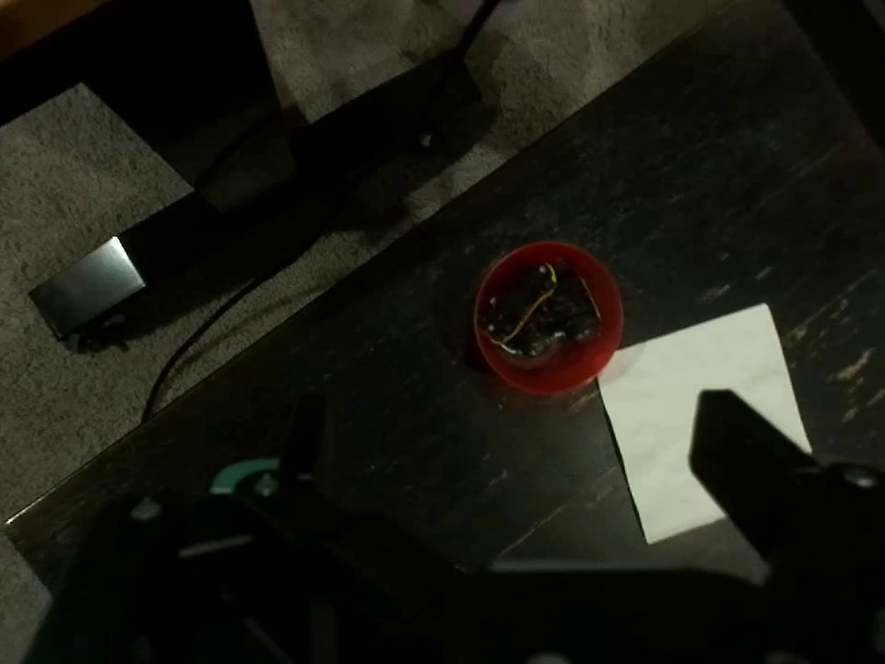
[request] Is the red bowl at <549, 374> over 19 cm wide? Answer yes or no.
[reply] no
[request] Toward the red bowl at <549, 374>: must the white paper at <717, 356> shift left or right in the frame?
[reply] left
